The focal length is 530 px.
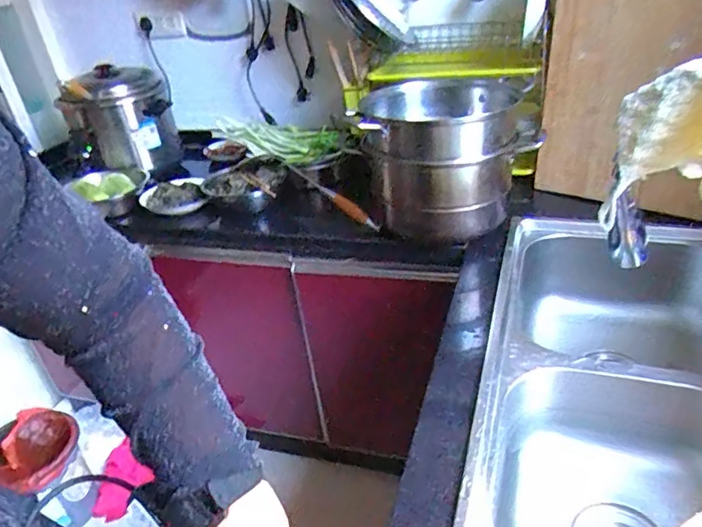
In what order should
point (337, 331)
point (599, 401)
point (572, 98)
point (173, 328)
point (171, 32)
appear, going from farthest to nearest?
point (171, 32) > point (337, 331) > point (572, 98) > point (599, 401) > point (173, 328)

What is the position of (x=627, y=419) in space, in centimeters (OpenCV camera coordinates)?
(35.3, 19.9, 67.0)

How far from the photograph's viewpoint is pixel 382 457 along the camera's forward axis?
1343 millimetres

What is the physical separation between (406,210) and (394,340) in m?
0.329

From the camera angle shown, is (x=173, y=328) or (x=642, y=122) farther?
(x=642, y=122)

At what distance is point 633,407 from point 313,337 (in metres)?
0.737

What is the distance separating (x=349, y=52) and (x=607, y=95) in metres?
0.508

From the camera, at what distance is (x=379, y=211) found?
3.327 feet

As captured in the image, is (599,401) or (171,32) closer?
(599,401)

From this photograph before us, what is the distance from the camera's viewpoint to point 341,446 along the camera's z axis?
54.19 inches

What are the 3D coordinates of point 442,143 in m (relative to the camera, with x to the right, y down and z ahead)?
(0.144, -0.187, 0.836)

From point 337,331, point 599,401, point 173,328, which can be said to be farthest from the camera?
point 337,331

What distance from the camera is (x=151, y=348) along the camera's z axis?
0.358 meters

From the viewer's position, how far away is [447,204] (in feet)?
2.900

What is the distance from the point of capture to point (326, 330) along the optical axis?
122.5 centimetres

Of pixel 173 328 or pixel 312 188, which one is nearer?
pixel 173 328

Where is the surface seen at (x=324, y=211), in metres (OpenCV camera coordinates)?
(-0.053, -0.106, 1.095)

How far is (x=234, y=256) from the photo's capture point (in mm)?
1163

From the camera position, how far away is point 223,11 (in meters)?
1.299

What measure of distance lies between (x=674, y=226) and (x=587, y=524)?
56.1 cm

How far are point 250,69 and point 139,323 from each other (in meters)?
1.160

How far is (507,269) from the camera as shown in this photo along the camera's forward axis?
893 millimetres

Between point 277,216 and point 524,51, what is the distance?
23.04 inches
